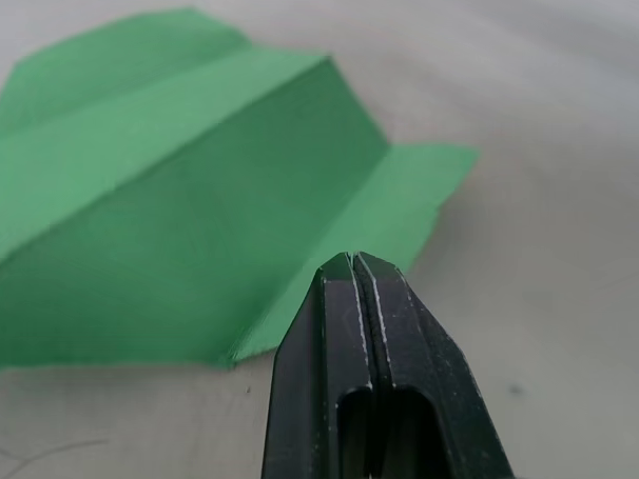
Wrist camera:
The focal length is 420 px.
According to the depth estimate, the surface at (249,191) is four inches from the camera.
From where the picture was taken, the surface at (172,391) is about four inches away.
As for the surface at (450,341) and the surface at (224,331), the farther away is the surface at (224,331).
